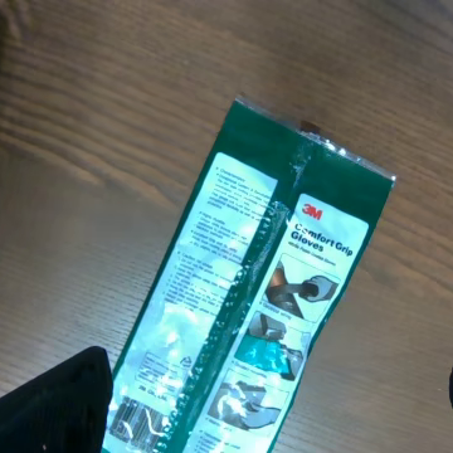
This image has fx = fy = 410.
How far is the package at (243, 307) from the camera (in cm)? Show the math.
Real size: about 12.9 cm
Edges: (159, 270), (315, 339)
Size in pixels = sqrt((315 - 159)^2 + (339 - 270)^2) = 171 px
Depth = focal length * real size / size in pixels = 410 * 12.9 / 171 = 30.9 cm
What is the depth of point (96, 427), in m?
0.094
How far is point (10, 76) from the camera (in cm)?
30.0
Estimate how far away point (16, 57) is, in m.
0.300
